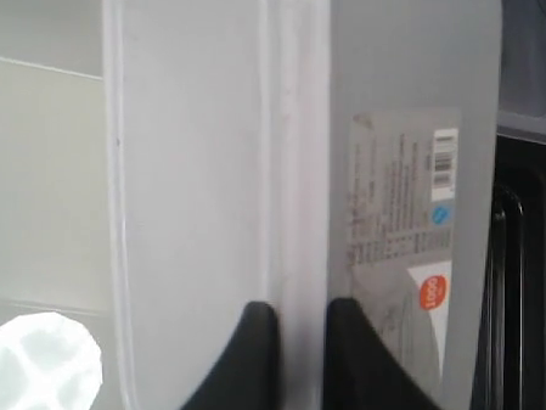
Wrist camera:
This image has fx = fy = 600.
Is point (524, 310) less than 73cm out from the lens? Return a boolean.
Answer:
True
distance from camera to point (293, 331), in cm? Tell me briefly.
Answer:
Looking through the camera, point (293, 331) is about 10.3cm away.
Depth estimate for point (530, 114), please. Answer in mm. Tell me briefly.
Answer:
The z-distance from the camera to point (530, 114) is 411mm.
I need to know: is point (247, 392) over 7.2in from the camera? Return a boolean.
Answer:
False
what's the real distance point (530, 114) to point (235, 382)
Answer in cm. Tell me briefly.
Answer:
The real-world distance between point (530, 114) and point (235, 382) is approximately 38.5cm.
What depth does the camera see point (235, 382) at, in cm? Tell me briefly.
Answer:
In this image, the depth of point (235, 382) is roughly 8.6cm.
